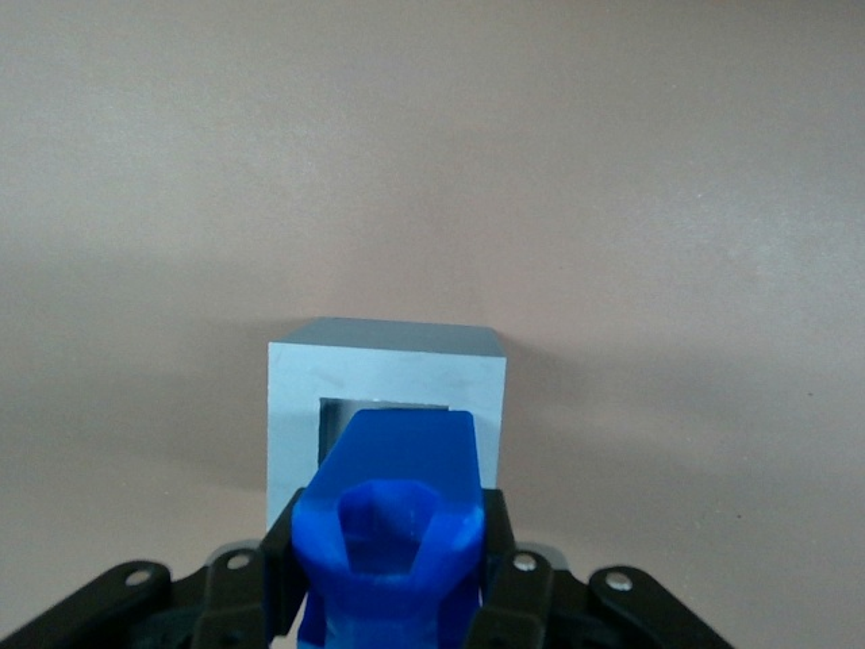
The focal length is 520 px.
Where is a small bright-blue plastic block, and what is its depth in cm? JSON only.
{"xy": [388, 514], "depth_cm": 13.8}
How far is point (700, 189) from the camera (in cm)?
26.3
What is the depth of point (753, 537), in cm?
28.9
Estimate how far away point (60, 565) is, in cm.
29.6
